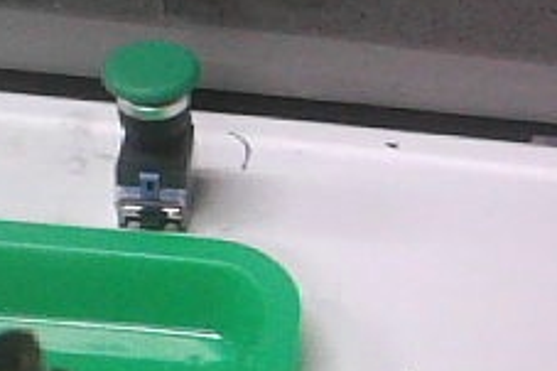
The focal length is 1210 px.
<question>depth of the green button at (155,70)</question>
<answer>483 mm</answer>
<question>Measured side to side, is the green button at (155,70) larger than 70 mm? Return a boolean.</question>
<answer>false</answer>
